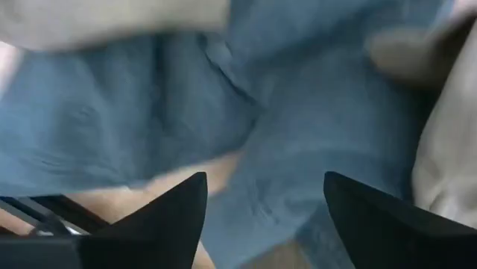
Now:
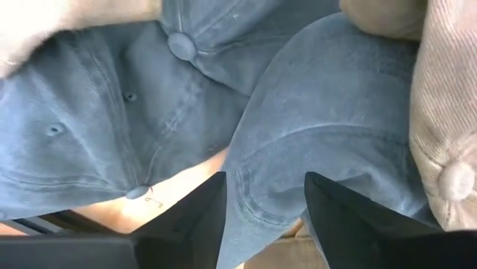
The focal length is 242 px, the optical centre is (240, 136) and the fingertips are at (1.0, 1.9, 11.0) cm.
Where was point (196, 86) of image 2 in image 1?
[220, 90]
